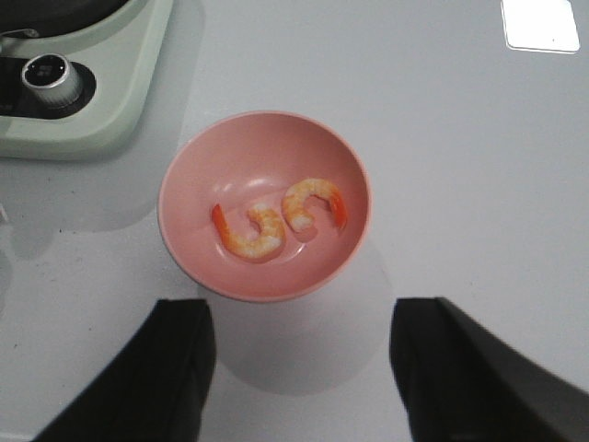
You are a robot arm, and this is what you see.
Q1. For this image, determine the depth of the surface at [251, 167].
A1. Approximately 335 mm

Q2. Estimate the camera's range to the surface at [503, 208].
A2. Approximately 345 mm

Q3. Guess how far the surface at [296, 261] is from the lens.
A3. Approximately 318 mm

